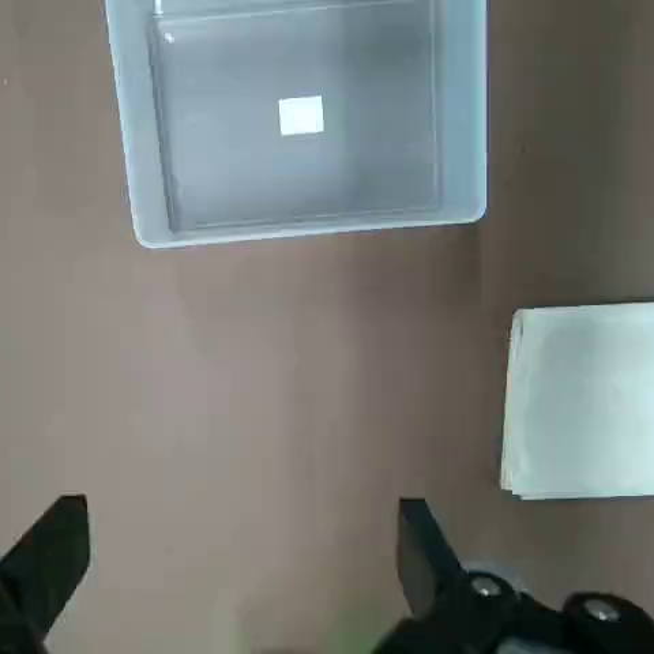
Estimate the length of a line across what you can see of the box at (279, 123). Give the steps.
True size ≈ 32.5 cm
Opposite edges: (121, 123), (485, 123)
Size in pixels = 485 - 121 = 364 px
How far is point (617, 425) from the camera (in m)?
0.602
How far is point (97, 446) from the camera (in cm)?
62.8
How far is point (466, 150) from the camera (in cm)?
49.6
